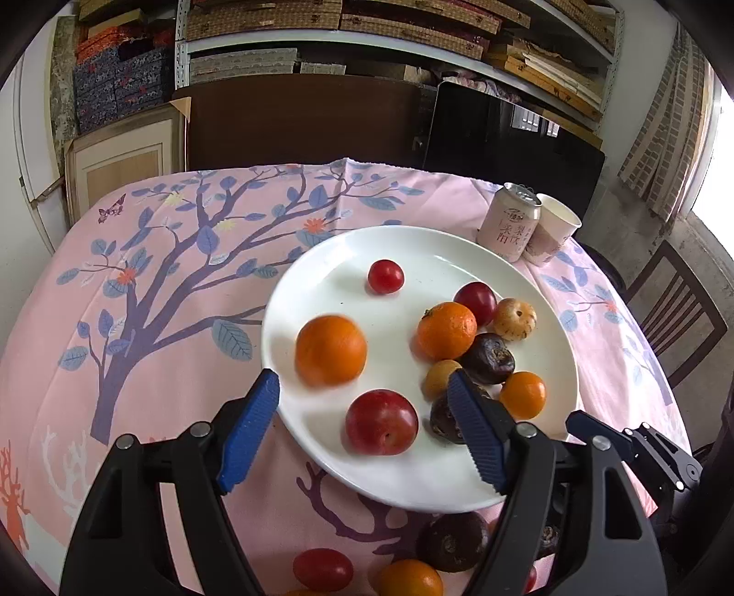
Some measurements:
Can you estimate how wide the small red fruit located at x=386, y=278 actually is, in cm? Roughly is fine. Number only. 3
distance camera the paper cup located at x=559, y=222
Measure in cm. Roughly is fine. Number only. 28
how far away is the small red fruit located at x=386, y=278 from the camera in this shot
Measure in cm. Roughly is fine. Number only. 24
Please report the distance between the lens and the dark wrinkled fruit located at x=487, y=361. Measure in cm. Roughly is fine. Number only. 19
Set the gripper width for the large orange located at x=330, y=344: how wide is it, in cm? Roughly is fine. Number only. 4
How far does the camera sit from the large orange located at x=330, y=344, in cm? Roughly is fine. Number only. 16
